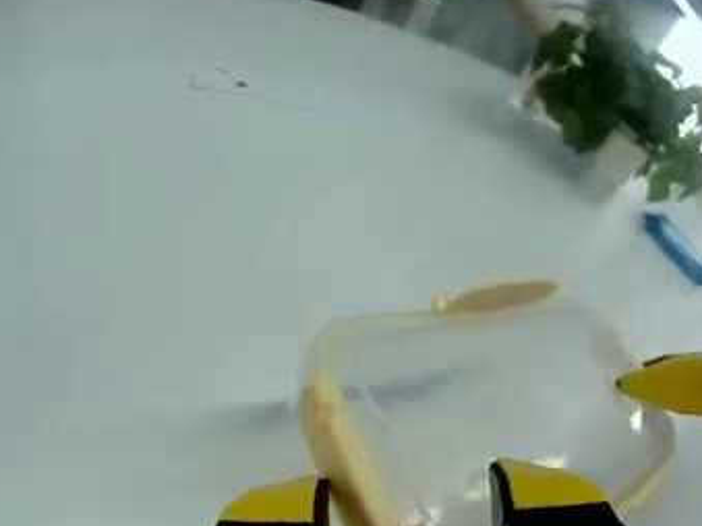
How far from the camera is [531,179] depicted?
0.552 m

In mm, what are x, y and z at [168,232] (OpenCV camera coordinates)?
(-107, -18, 241)

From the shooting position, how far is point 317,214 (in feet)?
1.006

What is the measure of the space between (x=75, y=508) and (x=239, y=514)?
97 millimetres

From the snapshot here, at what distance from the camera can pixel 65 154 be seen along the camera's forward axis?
249 mm

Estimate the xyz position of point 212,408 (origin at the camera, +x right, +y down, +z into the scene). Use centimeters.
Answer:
(-6.2, 6.3, 17.8)

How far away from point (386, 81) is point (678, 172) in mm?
529

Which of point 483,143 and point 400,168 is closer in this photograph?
point 400,168

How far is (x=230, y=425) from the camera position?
0.176 meters

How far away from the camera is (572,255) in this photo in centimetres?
42.9

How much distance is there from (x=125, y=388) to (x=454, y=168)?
1.303 feet

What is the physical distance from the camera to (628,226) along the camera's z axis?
616mm

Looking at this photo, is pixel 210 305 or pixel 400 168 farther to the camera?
pixel 400 168

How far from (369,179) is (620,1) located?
5.985 m

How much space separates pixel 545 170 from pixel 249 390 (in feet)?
1.898

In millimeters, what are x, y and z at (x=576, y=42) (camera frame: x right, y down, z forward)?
(343, -353, 560)

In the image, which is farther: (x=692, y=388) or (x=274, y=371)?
(x=274, y=371)

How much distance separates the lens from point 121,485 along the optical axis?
0.137m

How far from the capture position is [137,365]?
177 millimetres

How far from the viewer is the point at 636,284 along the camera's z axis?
458 mm

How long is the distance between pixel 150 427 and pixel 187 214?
0.452ft

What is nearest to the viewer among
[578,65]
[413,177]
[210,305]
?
[210,305]

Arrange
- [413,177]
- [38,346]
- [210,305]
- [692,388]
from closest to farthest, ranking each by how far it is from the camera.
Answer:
[692,388] < [38,346] < [210,305] < [413,177]
